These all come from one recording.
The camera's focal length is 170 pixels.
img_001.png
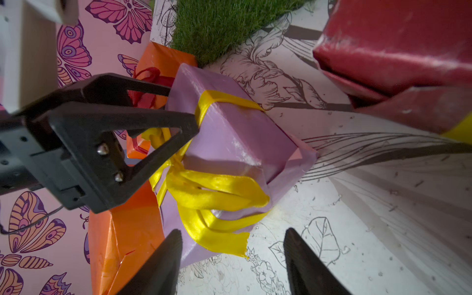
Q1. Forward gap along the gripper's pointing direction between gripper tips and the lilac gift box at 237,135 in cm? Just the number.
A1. 3.5

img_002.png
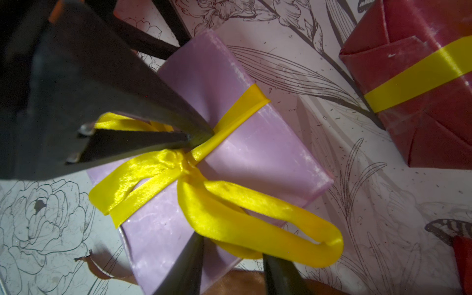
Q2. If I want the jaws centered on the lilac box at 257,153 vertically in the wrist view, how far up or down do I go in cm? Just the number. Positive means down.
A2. -3.7

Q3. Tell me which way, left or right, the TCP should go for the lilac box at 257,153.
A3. right

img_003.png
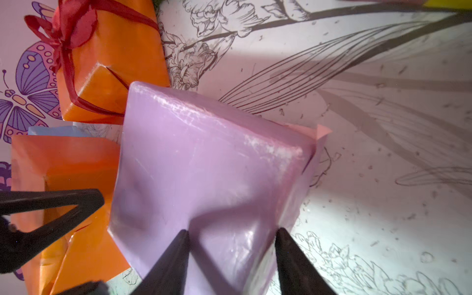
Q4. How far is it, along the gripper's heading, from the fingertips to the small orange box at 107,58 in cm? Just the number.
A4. 11.4

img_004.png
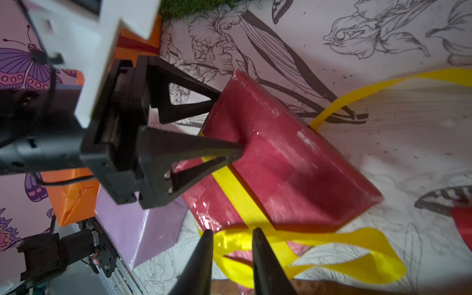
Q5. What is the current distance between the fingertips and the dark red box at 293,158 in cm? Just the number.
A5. 6.6

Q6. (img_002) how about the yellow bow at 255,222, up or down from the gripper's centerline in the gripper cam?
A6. up

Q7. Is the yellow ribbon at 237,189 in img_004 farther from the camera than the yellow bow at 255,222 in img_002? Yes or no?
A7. Yes.

